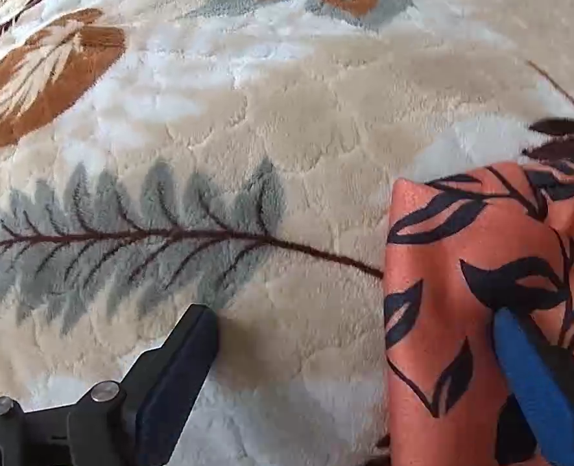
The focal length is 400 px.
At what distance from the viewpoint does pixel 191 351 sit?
0.329 ft

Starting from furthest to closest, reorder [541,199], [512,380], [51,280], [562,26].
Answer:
1. [562,26]
2. [51,280]
3. [541,199]
4. [512,380]

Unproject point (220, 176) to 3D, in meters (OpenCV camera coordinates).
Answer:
(-0.024, -0.020, 0.142)

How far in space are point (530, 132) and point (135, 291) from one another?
0.158 metres

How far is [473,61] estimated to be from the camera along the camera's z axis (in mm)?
149

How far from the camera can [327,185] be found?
0.134m

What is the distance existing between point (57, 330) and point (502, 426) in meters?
0.147

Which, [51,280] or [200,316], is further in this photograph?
[51,280]

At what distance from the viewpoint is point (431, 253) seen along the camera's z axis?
4.07 inches

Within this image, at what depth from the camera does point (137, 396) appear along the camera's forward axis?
0.253 ft

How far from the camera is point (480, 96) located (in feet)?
0.460

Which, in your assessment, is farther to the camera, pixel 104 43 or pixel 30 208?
pixel 104 43

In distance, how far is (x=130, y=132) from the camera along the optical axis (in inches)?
6.21

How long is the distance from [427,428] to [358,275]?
0.051 meters

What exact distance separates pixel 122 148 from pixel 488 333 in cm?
15.0

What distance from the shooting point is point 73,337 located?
0.410 feet

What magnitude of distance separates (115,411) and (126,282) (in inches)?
2.53

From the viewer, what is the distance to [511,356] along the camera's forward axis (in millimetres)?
86

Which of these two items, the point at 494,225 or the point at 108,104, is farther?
the point at 108,104

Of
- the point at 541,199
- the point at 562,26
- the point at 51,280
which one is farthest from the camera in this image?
the point at 562,26

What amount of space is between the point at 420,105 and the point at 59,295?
0.512 ft

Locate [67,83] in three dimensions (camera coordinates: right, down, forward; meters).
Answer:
(-0.122, -0.076, 0.181)

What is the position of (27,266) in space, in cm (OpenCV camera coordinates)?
(-10.9, 1.6, 14.0)
